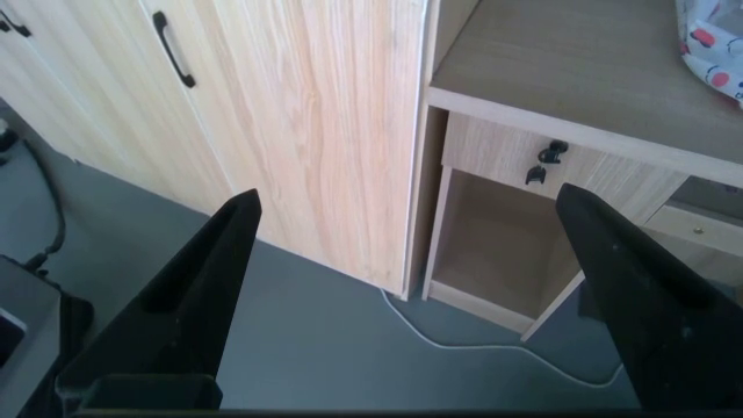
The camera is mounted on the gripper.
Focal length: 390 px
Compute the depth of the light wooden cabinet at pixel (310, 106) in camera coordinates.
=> About 582 mm
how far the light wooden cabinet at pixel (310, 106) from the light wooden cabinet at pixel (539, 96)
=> About 315 mm
